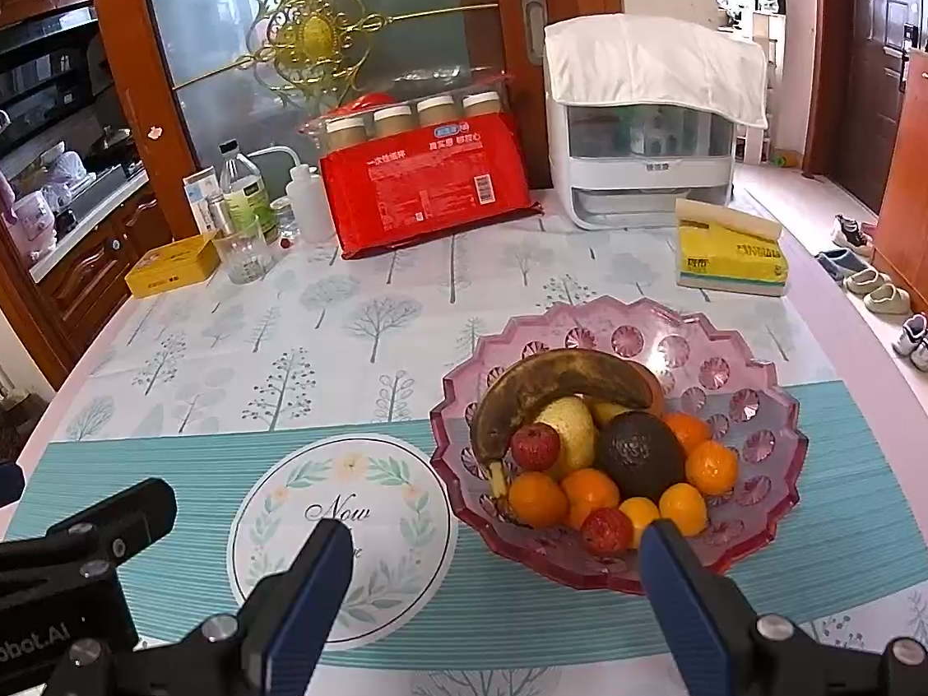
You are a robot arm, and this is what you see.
**Question:** Between the brown banana and the yellow tissue pack located at <733, 253>, which has the smaller pixel column number, counting from the image's left edge: the yellow tissue pack located at <733, 253> or the brown banana?
**Answer:** the brown banana

**Question:** If the red pack located at <429, 188> and the dark avocado were each laid flat in a case, which would need the shorter case, the dark avocado or the red pack located at <429, 188>?
**Answer:** the dark avocado

**Question:** To wedge a folded napkin into the gap between the pale pear and the red pack located at <429, 188>, which side of the pale pear should it go against, from the camera's view: left or right?
**Answer:** left

**Question:** If you nudge a selection box from the brown banana to the yellow tissue pack located at <733, 253> on this image using arrow keys, do you press left or right?
**Answer:** right

**Question:** After the wrist spins the camera 180 degrees about its viewing axis, where does the dark avocado appear, left or right?
**Answer:** left

**Question:** If you subtract the horizontal image position of the dark avocado from that of the red pack located at <429, 188>, measured from the left edge, is the result positive?
**Answer:** no

